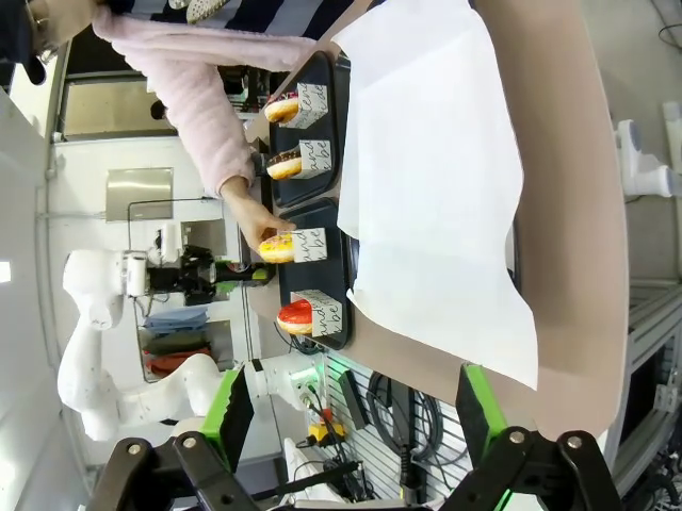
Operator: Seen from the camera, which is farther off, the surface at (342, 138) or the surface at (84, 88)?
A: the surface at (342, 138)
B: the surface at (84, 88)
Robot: B
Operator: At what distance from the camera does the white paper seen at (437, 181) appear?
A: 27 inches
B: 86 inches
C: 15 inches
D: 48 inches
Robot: C
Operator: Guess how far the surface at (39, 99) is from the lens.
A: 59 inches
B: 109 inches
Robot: B
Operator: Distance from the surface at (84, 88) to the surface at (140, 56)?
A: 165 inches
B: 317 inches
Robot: A
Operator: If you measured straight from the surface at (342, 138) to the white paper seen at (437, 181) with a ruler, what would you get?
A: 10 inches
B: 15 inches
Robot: A
